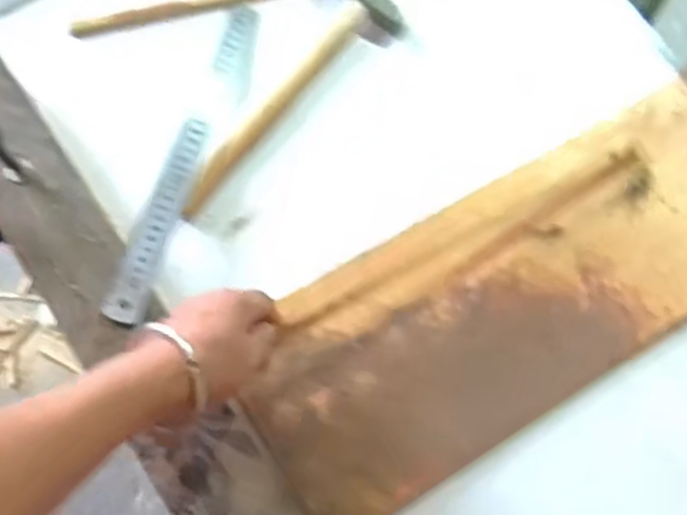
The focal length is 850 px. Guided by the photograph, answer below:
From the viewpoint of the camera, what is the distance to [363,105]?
0.795 meters

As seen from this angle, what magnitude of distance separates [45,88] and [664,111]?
0.554m

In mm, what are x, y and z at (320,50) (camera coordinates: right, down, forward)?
(-21, -186, 792)

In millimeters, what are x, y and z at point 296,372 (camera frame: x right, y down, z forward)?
(-38, 93, 678)

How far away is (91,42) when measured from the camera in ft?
2.626

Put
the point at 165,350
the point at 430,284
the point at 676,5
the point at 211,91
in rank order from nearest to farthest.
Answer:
1. the point at 165,350
2. the point at 430,284
3. the point at 211,91
4. the point at 676,5

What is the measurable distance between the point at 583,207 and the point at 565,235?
0.032 m

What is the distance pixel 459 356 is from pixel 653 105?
11.73 inches

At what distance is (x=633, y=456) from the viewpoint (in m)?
0.666

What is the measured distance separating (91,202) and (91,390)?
29.5 cm

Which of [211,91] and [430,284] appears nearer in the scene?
[430,284]

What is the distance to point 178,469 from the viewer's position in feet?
2.016

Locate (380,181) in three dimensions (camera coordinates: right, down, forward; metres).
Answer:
(0.035, -0.069, 0.794)

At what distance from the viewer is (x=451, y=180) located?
2.640ft

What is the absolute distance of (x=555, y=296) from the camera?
0.708m

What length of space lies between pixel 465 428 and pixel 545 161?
0.784 feet

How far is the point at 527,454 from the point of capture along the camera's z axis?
2.161 ft

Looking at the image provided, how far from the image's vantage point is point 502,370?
68.8 centimetres

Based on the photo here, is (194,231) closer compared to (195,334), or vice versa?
(195,334)

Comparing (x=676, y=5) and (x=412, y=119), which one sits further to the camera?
(x=676, y=5)

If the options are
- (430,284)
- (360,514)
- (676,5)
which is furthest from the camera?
(676,5)

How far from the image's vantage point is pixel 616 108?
80.8 cm

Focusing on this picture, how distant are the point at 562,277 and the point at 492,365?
0.097m
